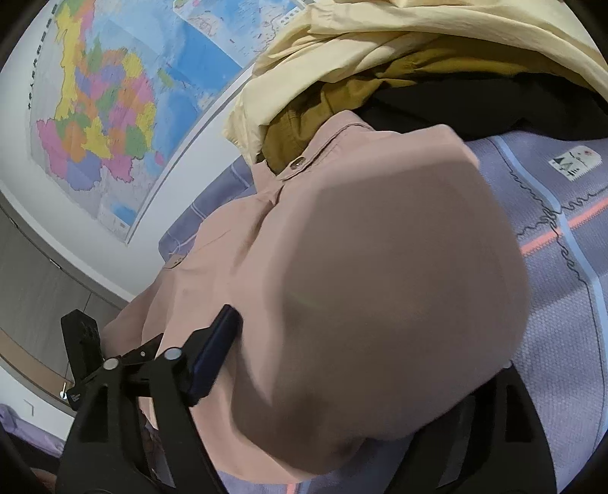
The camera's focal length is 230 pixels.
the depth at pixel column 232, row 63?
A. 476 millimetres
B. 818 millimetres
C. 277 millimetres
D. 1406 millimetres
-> C
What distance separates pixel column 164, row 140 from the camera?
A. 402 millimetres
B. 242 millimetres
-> A
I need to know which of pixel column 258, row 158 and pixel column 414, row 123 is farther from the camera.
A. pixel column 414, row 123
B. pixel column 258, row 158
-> B
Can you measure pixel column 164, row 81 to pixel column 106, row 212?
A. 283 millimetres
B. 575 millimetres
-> B
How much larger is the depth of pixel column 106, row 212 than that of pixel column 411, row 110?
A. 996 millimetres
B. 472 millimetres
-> B
